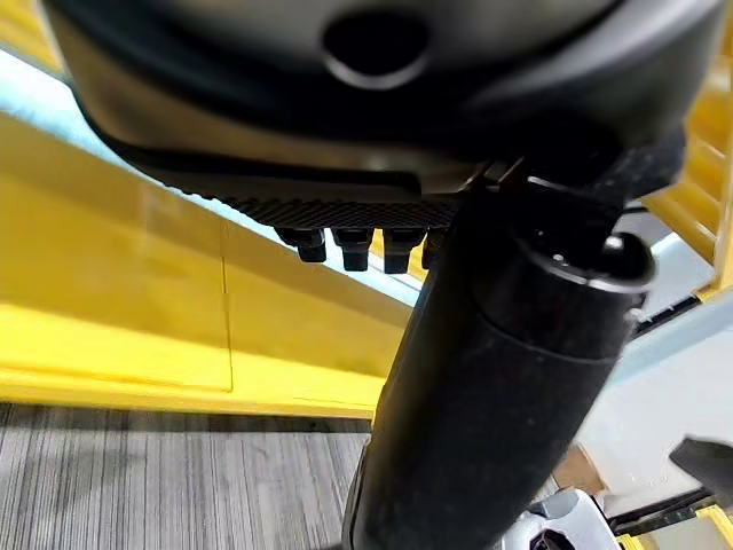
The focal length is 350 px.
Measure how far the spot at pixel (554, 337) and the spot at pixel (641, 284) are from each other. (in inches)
Roughly 0.7 inches.
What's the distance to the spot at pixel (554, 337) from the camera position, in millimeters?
Roughly 65 millimeters.
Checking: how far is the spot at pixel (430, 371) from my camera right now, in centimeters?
Roughly 7.5 centimeters.
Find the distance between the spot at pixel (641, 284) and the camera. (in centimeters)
Roughly 6.4 centimeters.
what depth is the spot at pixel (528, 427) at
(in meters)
Roughly 0.074 meters.
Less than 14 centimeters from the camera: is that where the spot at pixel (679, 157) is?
Yes.
